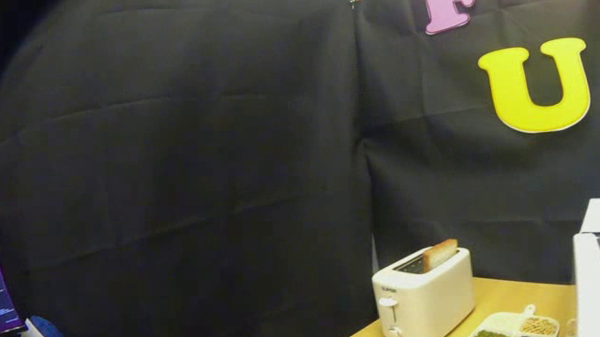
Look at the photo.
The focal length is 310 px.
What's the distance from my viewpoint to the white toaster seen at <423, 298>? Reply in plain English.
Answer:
Roughly 16 in from the viewpoint.
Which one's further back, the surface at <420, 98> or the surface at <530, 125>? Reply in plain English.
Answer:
I'd go with the surface at <420, 98>.
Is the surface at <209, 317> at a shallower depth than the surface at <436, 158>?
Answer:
Yes
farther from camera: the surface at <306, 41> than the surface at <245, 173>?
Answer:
Yes
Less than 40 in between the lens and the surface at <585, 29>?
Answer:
Yes
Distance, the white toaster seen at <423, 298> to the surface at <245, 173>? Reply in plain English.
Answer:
Roughly 23 in.
